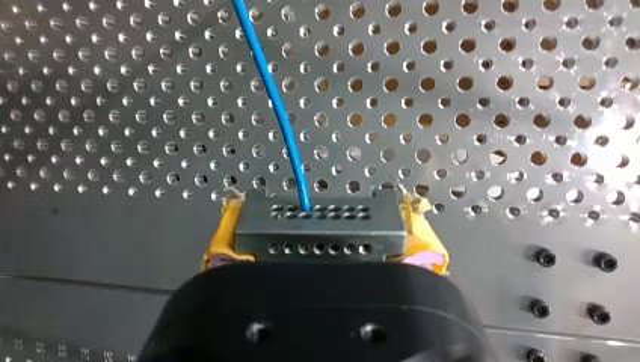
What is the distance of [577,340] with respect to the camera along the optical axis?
0.275 meters

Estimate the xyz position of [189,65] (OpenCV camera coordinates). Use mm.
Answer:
(-85, -82, 292)

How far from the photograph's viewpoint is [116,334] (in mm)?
331

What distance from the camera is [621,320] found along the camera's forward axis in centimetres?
26.7

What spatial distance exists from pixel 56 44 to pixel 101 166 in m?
0.091

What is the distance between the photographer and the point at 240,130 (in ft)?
0.942

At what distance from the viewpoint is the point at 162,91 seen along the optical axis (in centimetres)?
29.9

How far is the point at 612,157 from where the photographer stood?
0.252 metres

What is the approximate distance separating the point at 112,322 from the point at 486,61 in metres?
0.306

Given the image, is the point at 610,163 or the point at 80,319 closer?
the point at 610,163

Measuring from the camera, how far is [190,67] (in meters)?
0.292

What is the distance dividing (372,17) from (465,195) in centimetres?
11.9

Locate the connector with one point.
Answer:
(317, 234)

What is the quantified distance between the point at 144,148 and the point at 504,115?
0.230m

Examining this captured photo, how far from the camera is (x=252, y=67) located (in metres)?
0.281

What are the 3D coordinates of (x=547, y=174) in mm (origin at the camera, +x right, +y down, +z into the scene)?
(129, -11, 262)

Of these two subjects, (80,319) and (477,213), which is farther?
(80,319)
